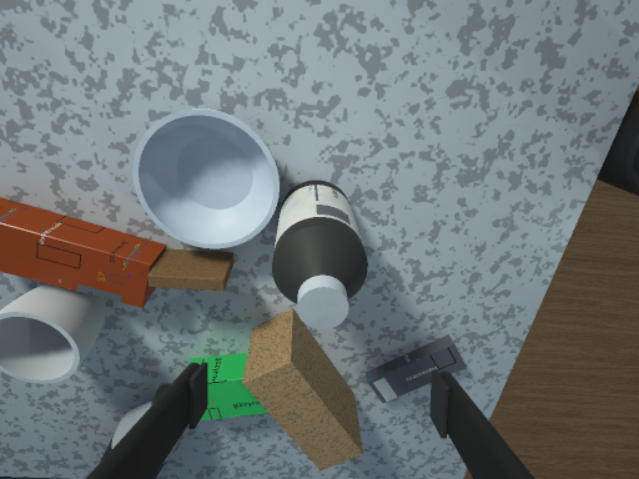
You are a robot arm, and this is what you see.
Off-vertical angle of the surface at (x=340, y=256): 34 deg
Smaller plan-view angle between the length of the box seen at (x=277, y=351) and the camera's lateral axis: 61 deg
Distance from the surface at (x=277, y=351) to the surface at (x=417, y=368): 17.1 cm
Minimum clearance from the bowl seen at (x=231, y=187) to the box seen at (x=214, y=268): 2.0 cm
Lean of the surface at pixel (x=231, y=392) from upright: 90 deg
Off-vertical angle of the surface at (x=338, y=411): 1 deg
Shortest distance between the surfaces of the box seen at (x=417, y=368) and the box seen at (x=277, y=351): 2.7 cm
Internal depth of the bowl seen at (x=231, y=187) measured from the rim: 3.0 cm
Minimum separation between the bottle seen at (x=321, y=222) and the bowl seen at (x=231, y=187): 0.6 cm
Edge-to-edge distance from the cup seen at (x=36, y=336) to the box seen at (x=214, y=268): 7.2 cm
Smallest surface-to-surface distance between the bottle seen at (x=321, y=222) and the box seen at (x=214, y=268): 5.6 cm
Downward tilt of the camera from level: 64 deg
